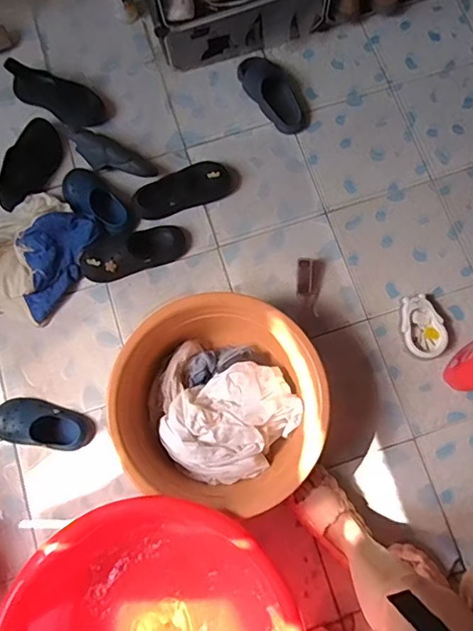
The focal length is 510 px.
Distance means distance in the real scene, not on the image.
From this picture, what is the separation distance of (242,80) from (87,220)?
590 millimetres

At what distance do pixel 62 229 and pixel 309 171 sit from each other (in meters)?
0.670

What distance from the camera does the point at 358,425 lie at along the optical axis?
1266 millimetres

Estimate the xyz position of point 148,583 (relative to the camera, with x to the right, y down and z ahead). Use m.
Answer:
(-0.194, 0.591, 1.166)

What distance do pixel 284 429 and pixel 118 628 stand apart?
1.838 feet

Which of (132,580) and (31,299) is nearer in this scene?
(132,580)

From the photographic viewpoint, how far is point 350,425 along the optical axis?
1268 mm

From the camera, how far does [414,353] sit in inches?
49.81

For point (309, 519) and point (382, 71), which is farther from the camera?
point (382, 71)

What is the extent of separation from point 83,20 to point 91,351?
97.2 centimetres

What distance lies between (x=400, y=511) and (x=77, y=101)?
1.355 meters

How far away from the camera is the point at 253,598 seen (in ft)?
3.668

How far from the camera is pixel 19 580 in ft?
3.218

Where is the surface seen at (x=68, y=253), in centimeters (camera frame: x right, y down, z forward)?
(-42.8, -15.9, 130.7)

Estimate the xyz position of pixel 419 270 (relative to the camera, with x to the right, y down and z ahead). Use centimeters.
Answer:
(47.7, -11.7, 132.1)

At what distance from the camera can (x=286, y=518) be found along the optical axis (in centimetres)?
120.4

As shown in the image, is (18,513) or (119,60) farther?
(119,60)

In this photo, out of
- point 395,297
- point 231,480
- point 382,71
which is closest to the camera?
point 231,480

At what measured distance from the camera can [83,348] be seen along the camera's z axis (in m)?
1.305

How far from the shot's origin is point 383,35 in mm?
1441

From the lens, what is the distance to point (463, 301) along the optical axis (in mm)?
1300

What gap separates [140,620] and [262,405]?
0.542 metres

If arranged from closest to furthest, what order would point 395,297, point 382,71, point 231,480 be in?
point 231,480, point 395,297, point 382,71
